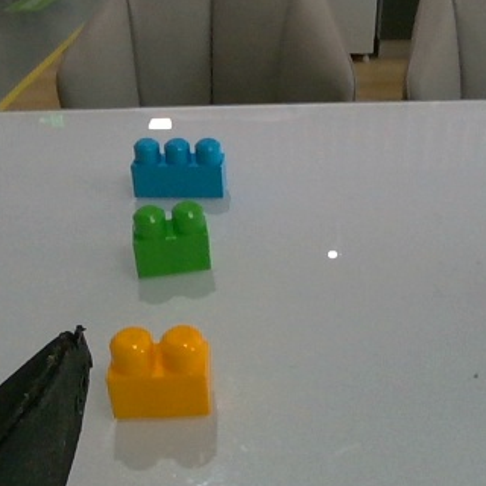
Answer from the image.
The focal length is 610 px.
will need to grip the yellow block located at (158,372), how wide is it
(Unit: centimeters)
6.4 centimeters
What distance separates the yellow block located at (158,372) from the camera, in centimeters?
37.7 centimeters
